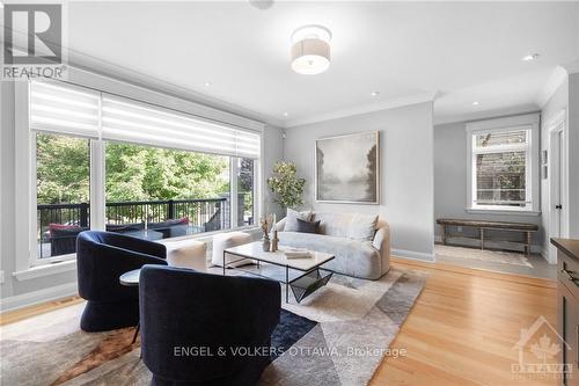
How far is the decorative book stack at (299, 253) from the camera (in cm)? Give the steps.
Endpoints: (283, 253), (311, 253)
Actual size ~ 31.4 cm
Size in pixels = 311 - 283 = 28 px
Focal length ~ 250 px
Distance from the camera = focal length * actual size / size in pixels = 250 * 31.4 / 28 = 280.4 cm
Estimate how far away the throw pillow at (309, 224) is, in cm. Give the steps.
Endpoints: (297, 224), (319, 227)
Actual size ~ 37.2 cm
Size in pixels = sqrt((319 - 297)**2 + (227 - 224)**2) = 22 px
Distance from the camera = focal length * actual size / size in pixels = 250 * 37.2 / 22 = 422.7 cm
